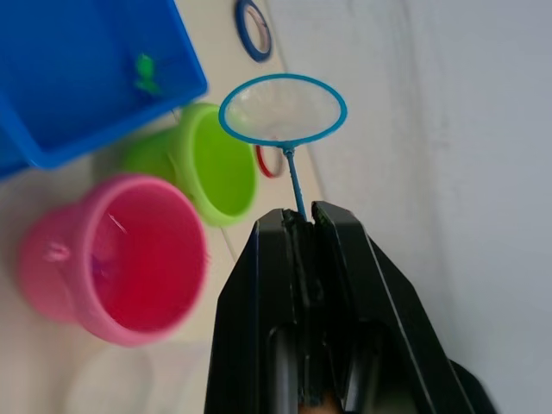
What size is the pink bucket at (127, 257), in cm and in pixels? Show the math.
Physical size ≈ 12.1 cm
Endpoints: (38, 221), (201, 287)
Apparent size = sqrt((201 - 38)^2 + (287 - 221)^2) = 176 px
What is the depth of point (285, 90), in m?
0.204
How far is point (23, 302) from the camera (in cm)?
22.0
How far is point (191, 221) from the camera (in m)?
0.251
